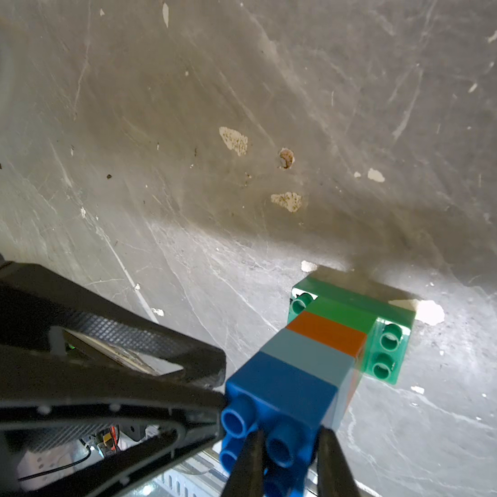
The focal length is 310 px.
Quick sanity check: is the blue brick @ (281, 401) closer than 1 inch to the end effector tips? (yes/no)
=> yes
